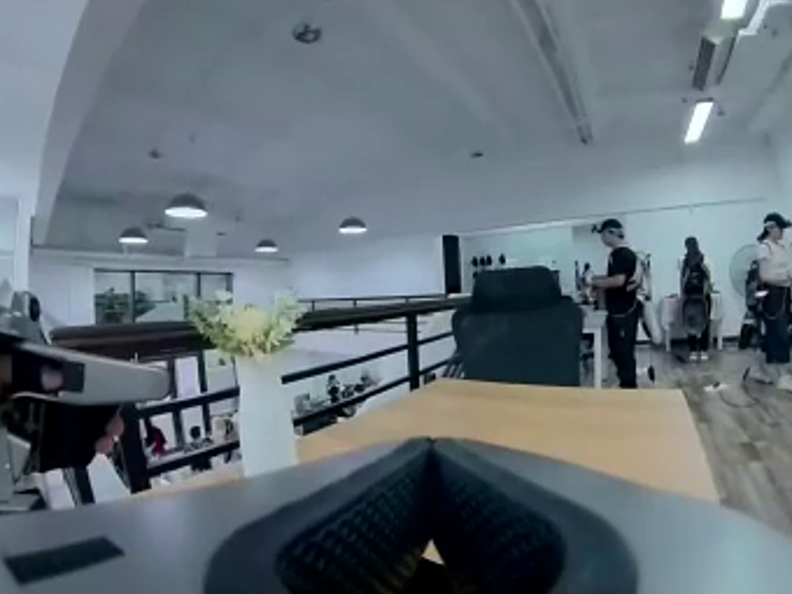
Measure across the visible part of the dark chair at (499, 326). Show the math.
Real size: about 48.9 cm
Edges: (453, 326), (581, 326)
Apparent size = 581 - 453 = 128 px
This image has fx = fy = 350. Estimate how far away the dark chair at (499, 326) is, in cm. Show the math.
Depth = focal length * real size / apparent size = 350 * 48.9 / 128 = 133.7 cm
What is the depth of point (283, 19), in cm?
258.3
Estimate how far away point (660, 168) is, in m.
4.72
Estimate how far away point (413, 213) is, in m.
5.94
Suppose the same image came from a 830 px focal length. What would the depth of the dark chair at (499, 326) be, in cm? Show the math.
Depth = focal length * real size / apparent size = 830 * 48.9 / 128 = 317.1 cm
